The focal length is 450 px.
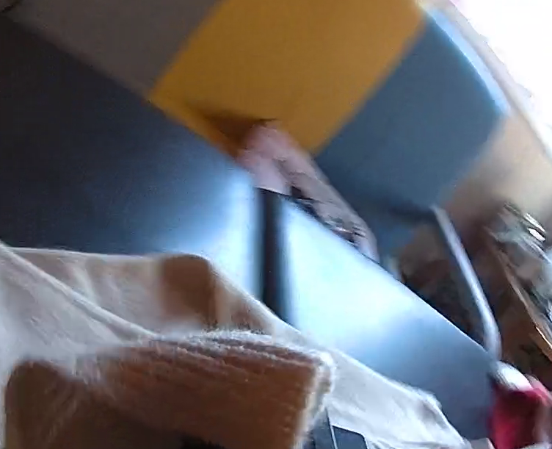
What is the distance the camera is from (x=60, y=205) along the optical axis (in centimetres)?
30.3

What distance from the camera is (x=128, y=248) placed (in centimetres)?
32.5

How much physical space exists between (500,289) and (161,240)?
4.655 feet

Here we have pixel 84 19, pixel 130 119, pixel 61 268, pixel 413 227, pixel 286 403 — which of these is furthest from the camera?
pixel 413 227

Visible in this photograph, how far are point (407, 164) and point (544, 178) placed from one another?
0.79 meters

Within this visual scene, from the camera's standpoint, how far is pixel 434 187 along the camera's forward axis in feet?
3.75

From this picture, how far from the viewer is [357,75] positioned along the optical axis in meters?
0.98

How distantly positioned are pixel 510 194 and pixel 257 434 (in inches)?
65.78

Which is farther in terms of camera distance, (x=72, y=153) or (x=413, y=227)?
(x=413, y=227)

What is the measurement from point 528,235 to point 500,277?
0.701ft

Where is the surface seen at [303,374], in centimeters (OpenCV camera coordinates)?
(0.6, 3.4, 9.8)

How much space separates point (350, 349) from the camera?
0.44m

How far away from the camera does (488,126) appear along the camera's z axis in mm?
1101

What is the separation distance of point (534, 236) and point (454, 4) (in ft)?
2.93

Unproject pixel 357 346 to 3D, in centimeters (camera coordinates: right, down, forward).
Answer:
(8.6, 12.6, 45.4)

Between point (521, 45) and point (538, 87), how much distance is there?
16.8 centimetres

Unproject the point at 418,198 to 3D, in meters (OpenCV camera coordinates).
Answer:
(0.373, -0.074, 1.149)

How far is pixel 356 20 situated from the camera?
0.93 metres

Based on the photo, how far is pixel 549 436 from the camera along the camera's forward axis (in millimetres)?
499

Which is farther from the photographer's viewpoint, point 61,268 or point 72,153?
point 72,153

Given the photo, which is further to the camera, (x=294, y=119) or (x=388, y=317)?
(x=294, y=119)

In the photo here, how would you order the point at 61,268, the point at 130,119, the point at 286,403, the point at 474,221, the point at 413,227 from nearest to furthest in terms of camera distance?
the point at 286,403 < the point at 61,268 < the point at 130,119 < the point at 413,227 < the point at 474,221

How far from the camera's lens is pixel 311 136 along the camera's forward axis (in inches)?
40.73
